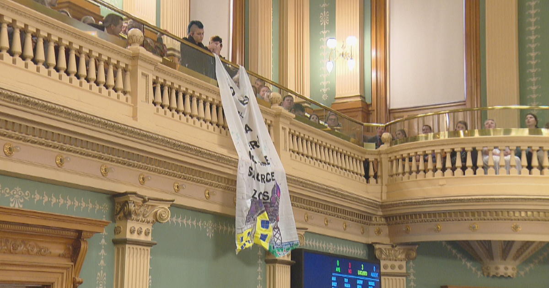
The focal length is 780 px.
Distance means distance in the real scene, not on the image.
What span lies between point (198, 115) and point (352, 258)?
325cm

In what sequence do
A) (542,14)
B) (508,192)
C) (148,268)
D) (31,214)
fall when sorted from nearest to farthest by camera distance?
(31,214), (148,268), (508,192), (542,14)

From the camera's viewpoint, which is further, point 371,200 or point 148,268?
point 371,200

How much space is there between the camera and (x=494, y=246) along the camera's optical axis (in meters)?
10.9

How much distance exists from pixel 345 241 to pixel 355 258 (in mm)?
524

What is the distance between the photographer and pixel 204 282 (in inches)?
305

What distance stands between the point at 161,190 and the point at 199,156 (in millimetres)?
506

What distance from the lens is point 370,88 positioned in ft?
48.6

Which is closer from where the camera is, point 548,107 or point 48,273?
point 48,273

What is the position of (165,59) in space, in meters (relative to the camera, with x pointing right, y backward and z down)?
(-1.04, -7.50, -0.81)

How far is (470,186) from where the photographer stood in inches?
405

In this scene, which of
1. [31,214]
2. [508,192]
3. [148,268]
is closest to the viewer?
[31,214]

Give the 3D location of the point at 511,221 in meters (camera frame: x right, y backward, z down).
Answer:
(3.06, -10.13, 1.01)

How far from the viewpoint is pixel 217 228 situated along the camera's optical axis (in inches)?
317

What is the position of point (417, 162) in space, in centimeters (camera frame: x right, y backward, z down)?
(198, -1089, 25)

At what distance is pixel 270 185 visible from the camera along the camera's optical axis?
27.1 feet

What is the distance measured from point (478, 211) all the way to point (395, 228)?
4.14 ft

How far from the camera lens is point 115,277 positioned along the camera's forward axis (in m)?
6.70

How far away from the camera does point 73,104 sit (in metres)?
6.25

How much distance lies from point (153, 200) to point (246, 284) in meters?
1.87

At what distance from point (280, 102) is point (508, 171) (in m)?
3.30

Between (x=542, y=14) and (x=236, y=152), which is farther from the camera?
(x=542, y=14)

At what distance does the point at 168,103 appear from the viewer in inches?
292
